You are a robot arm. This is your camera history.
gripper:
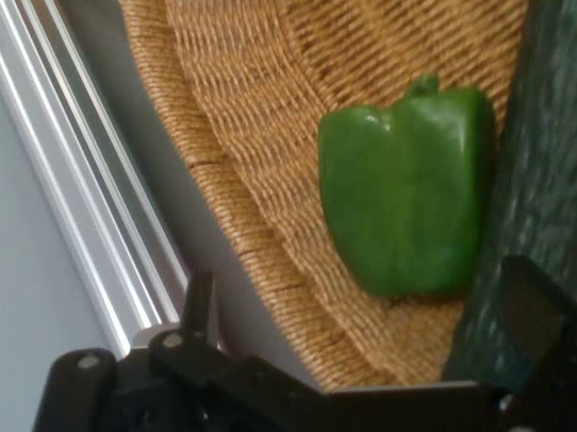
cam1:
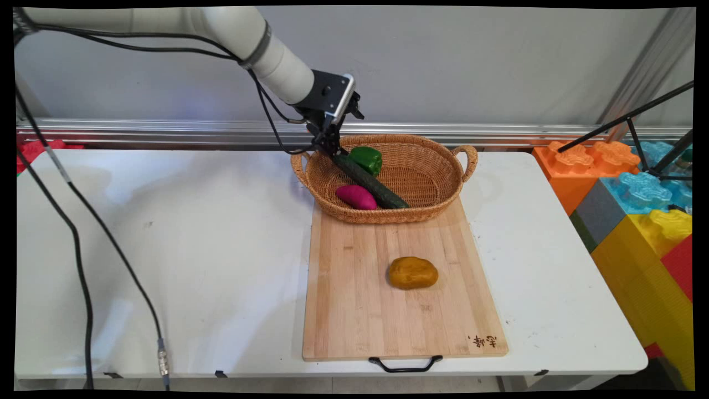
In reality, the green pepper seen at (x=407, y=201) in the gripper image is 0.059 m wide.
